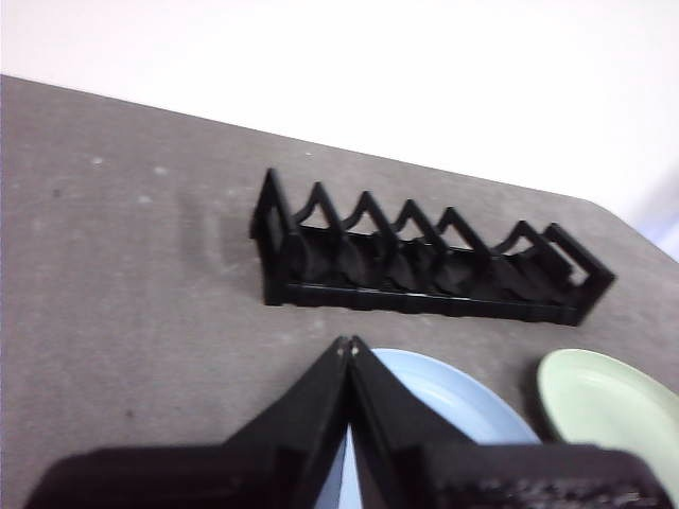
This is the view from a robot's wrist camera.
Operator: Before approaching the green plate near (610,408), how far must I move horizontally and vertically to be lined up? In centimeters, please. Leave out the unit. Use signs: + is right and down.
Robot: (25.7, 23.5)
Operator: In the wrist view, how should the gripper be shifted to sit in line with the blue plate near (445,404)? In centimeters, please. Leave out the unit. Use signs: + is right and down.
Robot: (7.8, 17.7)
Operator: Forward distance along the tool axis, fingertips to the blue plate near (445,404)? In centimeters, please. Leave out the unit.
Robot: 20.7
